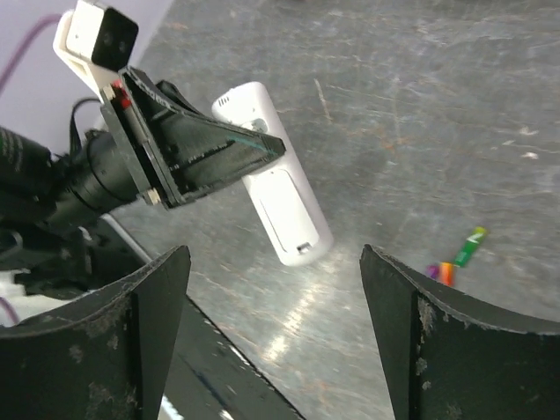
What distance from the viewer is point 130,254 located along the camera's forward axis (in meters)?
0.511

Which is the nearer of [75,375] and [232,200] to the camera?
[75,375]

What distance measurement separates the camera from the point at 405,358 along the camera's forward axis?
99 millimetres

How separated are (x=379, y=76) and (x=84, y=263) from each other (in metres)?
0.427

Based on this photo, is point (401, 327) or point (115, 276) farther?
point (115, 276)

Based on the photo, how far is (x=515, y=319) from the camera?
0.238ft

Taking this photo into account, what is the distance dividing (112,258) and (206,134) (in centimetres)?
32.0

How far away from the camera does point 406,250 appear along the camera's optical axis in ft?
1.176

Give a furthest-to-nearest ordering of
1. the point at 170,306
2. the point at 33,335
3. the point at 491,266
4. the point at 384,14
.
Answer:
the point at 384,14 > the point at 491,266 > the point at 170,306 > the point at 33,335

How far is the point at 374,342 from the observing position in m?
0.354

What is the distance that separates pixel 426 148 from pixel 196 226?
12.18 inches

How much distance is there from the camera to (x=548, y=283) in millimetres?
303

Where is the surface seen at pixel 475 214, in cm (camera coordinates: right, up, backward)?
(19.2, -0.4, -33.8)

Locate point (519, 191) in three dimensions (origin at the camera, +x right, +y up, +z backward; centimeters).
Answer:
(22.8, 1.8, -32.6)

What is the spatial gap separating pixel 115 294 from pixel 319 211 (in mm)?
187

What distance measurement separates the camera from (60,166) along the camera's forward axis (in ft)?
0.855

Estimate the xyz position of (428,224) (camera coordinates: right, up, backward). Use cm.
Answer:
(15.3, -1.5, -35.4)

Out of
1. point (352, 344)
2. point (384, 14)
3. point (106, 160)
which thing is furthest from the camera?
point (384, 14)

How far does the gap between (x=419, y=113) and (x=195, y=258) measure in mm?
334

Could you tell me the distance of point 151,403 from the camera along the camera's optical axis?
0.103 meters

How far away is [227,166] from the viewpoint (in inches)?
9.77

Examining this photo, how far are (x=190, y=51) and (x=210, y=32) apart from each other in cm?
4.4
